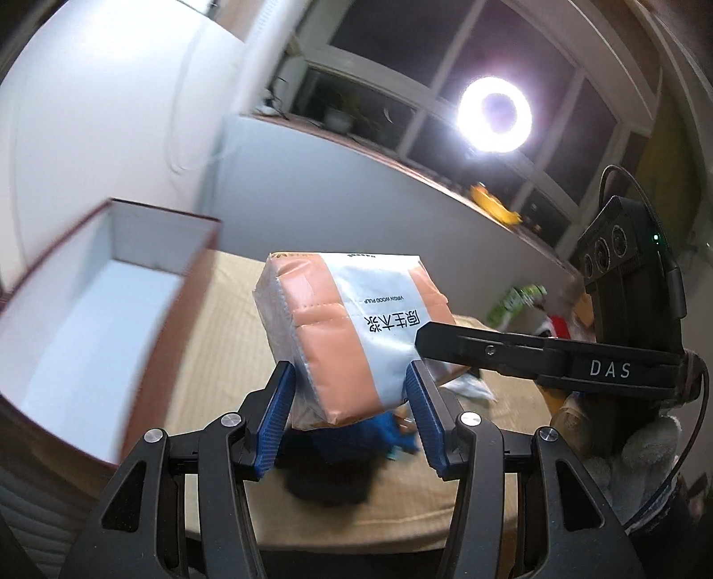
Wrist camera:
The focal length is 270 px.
> Is the spot at pixel x=442, y=72 in excess of 27 inches from the lens?
A) Yes B) No
A)
> For this image, is the spot at pixel x=404, y=420 less than 20 inches away from the camera?
A) Yes B) No
A)
> how far apart the spot at pixel x=442, y=72 and the spot at pixel x=532, y=98
A) 39.3 inches B) 25.0 inches
B)
